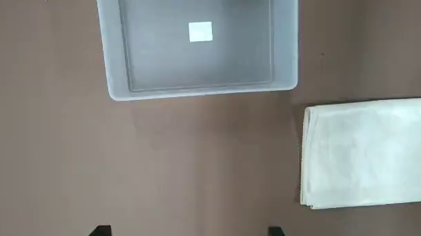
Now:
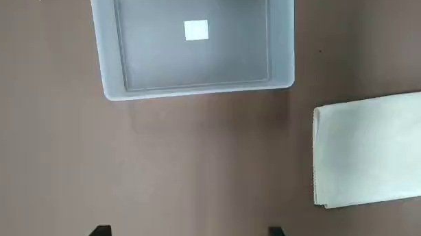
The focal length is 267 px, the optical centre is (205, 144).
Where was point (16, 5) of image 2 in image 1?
[22, 4]
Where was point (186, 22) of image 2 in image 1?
[190, 24]
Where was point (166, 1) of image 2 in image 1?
[171, 3]
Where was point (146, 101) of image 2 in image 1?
[149, 101]
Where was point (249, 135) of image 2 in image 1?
[252, 136]
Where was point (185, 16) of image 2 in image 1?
[189, 17]
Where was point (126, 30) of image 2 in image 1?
[131, 31]
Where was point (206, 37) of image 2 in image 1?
[210, 38]
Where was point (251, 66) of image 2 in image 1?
[254, 67]
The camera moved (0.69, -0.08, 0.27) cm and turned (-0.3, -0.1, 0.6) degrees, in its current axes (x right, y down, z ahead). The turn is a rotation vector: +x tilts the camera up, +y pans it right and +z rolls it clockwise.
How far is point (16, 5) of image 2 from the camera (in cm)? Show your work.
In image 1: (22, 4)
Lens distortion: small
Without the rotation = (22, 4) rotated by (0.3, 0.1, -0.6) degrees = (21, 4)
Shift in x = 21 − 16 = 5 px, too small to triangulate
Depth ≈ 49.6 cm
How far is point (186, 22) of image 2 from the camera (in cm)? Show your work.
In image 1: (190, 24)
Lens distortion: small
Without the rotation = (190, 24) rotated by (0.3, 0.1, -0.6) degrees = (189, 22)
Shift in x = 189 − 186 = 3 px, too small to triangulate
Depth ≈ 52.1 cm
